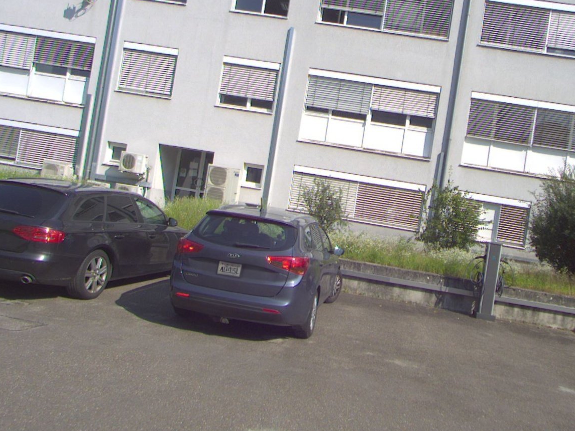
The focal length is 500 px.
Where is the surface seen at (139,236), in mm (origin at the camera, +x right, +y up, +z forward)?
(-2157, -294, 7566)

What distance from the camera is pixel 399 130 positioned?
1562cm

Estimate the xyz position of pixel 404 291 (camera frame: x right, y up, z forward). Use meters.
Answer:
(2.43, -1.51, 10.08)

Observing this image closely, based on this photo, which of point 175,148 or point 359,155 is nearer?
point 359,155

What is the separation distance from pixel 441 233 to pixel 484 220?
2825mm

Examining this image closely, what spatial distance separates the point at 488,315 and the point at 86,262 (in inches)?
279

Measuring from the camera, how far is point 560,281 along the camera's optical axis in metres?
9.82

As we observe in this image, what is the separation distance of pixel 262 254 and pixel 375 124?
11.2 m

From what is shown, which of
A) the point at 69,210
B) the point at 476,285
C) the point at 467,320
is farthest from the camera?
the point at 476,285

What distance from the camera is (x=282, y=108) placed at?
16125 mm

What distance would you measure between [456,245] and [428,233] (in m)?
0.80

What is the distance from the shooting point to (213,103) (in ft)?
54.3

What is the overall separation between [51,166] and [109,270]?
11.4 metres

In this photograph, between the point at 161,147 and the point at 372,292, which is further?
the point at 161,147

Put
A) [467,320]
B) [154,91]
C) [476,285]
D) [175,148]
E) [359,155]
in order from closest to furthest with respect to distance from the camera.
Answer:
[467,320]
[476,285]
[359,155]
[154,91]
[175,148]

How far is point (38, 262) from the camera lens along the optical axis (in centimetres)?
591

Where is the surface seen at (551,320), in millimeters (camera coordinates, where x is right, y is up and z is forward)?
(5331, -2050, 9545)

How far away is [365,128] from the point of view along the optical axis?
52.0 feet

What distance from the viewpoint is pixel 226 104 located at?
16604 millimetres

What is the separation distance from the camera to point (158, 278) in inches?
350

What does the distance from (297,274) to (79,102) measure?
47.6 ft

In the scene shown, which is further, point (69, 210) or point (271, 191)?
point (271, 191)

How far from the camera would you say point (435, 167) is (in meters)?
15.3
